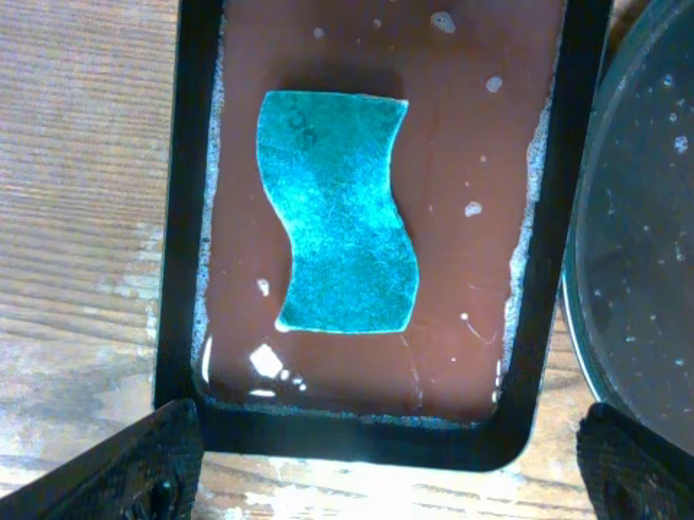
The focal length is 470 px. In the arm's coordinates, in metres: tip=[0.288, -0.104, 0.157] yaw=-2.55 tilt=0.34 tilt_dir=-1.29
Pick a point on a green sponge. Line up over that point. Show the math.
Green sponge: pixel (327, 132)
Where the gripper would land: (359, 291)
Gap right in the image ≈ -0.015 m
Gap up in the image ≈ 0.076 m
Image right, in the arm's axes = (cos(yaw), sin(yaw)) = (cos(-2.55), sin(-2.55)) = (-0.830, -0.558)
Image up, in the arm's axes = (-sin(yaw), cos(yaw)) = (0.558, -0.830)
Move = gap right × image right + gap up × image up = -0.015 × (-0.830, -0.558) + 0.076 × (0.558, -0.830) = (0.055, -0.055) m
Goal = tip + move = (0.288, -0.104) + (0.055, -0.055) = (0.343, -0.159) m
Distance to move = √(0.055² + (-0.055)²) = 0.078 m
Lined up to begin with (within 0.02 m)? 0.078 ≥ 0.02, so no
